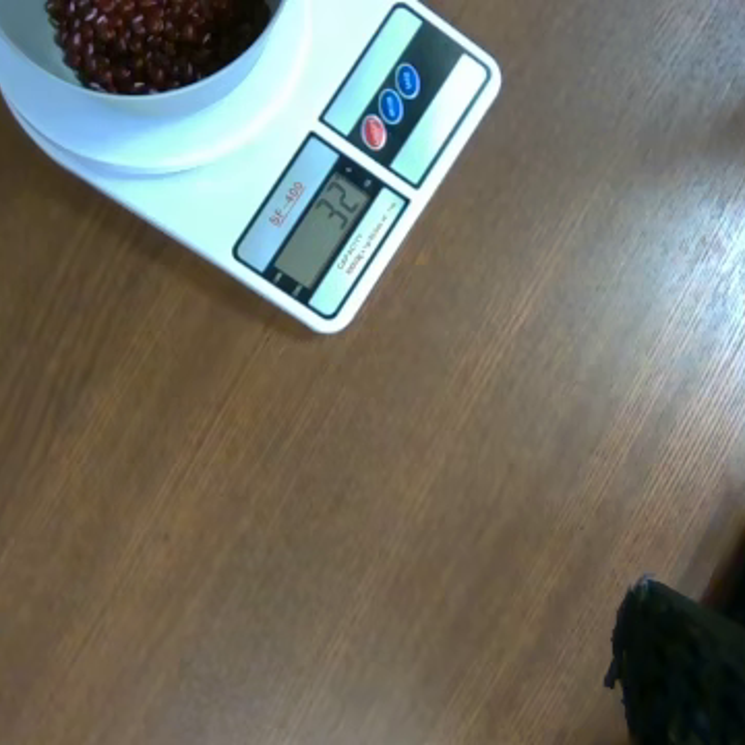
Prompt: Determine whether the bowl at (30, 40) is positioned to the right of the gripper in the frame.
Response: no

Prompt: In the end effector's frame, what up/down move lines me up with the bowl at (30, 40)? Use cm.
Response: up by 7.5 cm

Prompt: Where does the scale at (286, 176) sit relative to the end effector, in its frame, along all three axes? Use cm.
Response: left by 1.2 cm, up by 1.8 cm and forward by 24.2 cm

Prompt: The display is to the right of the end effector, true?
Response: yes

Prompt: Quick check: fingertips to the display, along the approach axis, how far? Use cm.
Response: approximately 24.1 cm

